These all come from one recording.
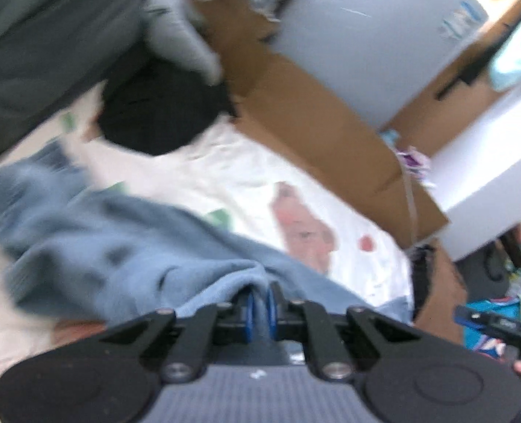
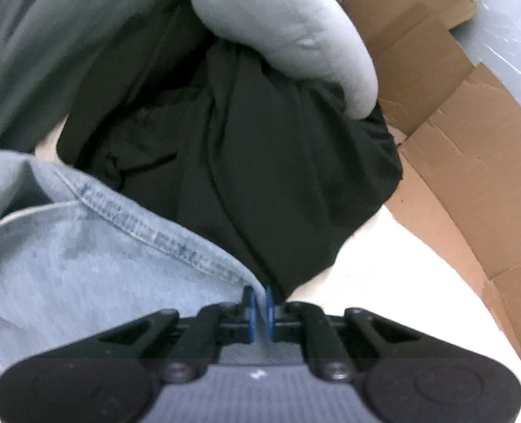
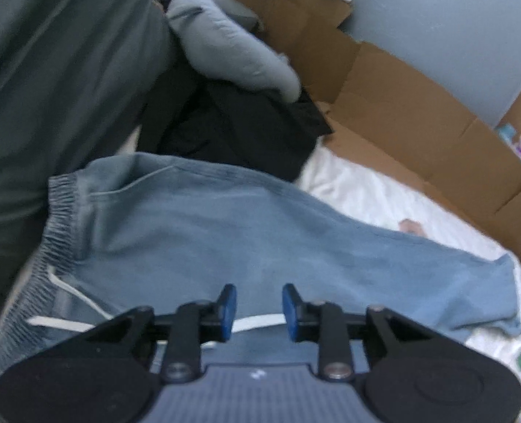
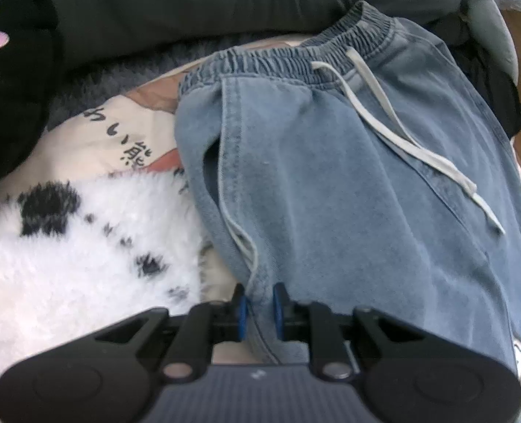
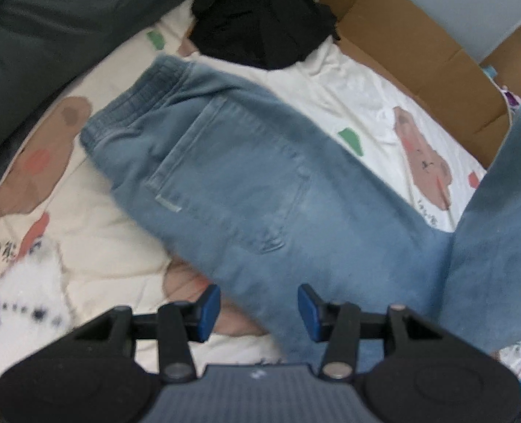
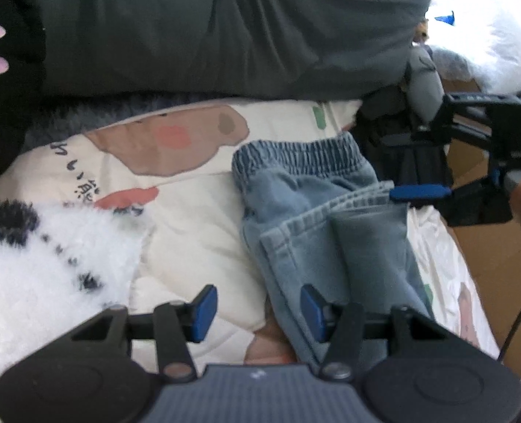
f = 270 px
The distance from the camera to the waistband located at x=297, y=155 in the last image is 0.281 m.
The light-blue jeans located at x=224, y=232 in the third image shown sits 0.325 m from the camera.
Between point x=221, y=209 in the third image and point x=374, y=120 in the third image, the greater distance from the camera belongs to point x=374, y=120 in the third image.
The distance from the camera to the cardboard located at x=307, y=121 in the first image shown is 0.759 m.
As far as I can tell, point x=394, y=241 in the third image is 0.403 m from the camera.
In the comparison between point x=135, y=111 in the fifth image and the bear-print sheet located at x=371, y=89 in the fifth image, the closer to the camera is point x=135, y=111 in the fifth image.
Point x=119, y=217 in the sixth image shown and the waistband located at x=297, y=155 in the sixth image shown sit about 0.185 m from each other.
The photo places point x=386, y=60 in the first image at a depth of 0.602 m.
